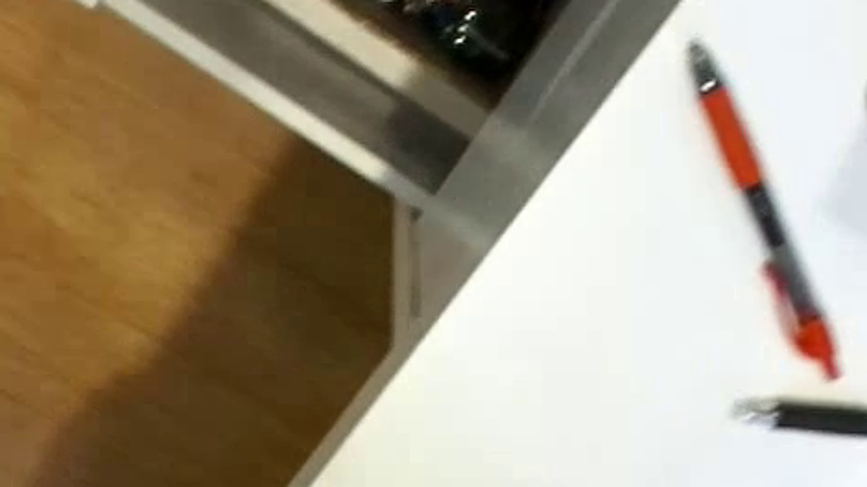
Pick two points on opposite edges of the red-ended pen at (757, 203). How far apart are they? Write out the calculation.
True size: about 13.8 cm
Endpoints: (696, 43), (822, 372)
Size in the image = sqrt((822 - 696)^2 + (372 - 43)^2) = 352 px
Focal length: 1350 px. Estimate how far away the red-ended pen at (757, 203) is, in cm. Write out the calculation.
Distance = focal length * true size / size in the image = 1350 * 13.8 / 352 = 52.9 cm
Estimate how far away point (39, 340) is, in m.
1.376
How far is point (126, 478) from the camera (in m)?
1.450
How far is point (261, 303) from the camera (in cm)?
135.6
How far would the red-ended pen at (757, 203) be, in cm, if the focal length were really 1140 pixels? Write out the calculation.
Distance = focal length * true size / size in the image = 1140 * 13.8 / 352 = 44.7 cm
